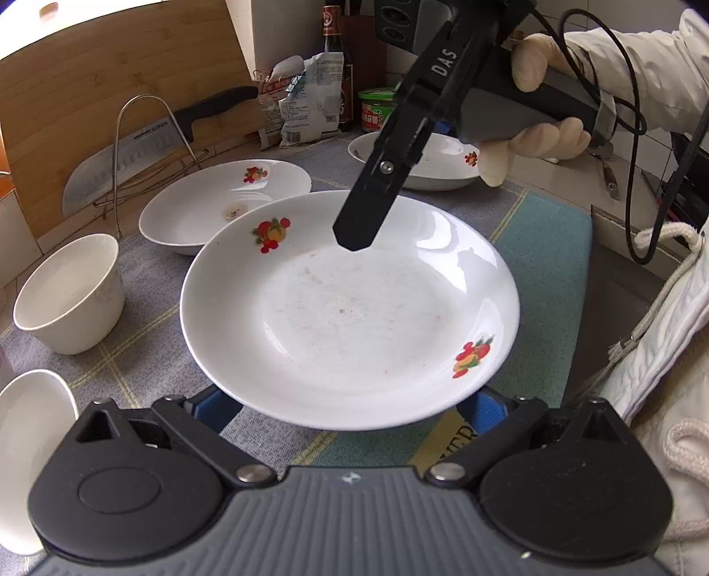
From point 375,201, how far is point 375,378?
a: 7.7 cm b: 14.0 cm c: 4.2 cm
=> a: 7.7 cm
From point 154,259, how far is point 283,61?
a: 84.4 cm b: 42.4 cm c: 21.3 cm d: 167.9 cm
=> b: 42.4 cm
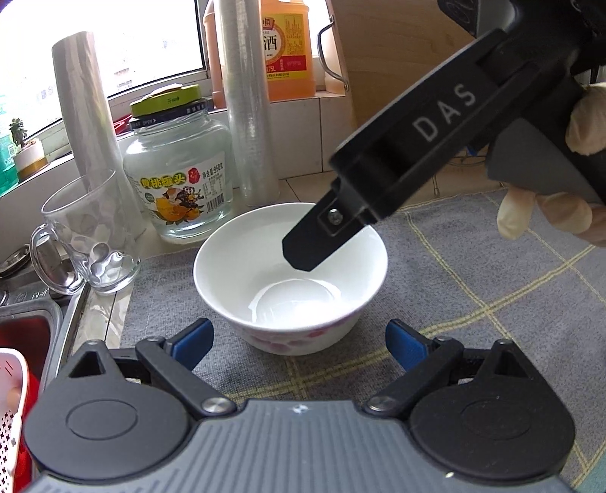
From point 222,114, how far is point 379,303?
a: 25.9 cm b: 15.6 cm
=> a: 25.9 cm
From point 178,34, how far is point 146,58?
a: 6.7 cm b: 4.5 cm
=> a: 6.7 cm
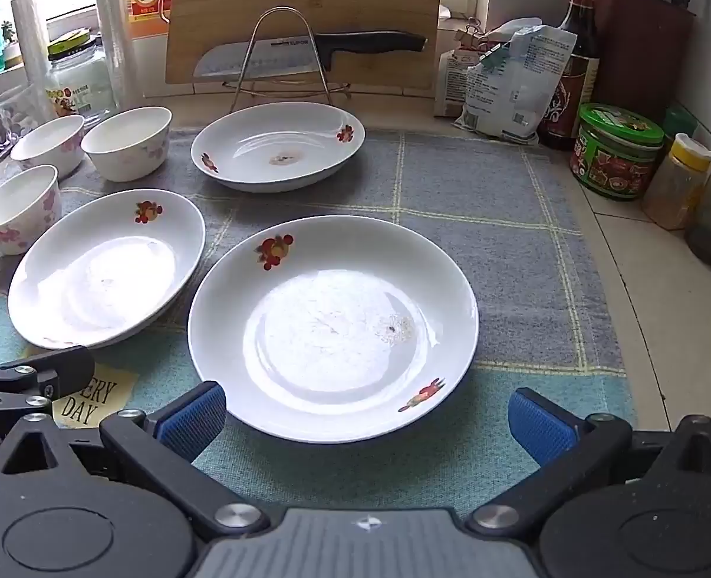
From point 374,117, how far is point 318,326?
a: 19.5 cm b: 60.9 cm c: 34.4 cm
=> c: 34.4 cm
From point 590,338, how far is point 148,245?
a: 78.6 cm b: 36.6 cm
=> b: 36.6 cm
